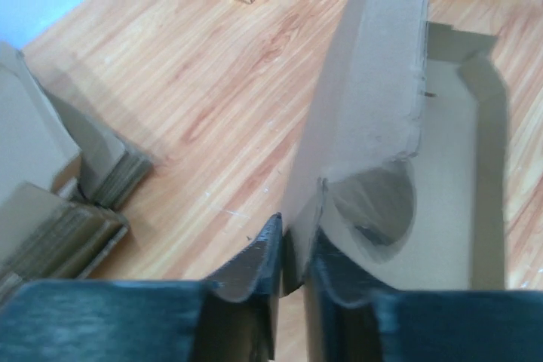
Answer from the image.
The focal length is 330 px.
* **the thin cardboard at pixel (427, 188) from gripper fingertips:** 16 cm
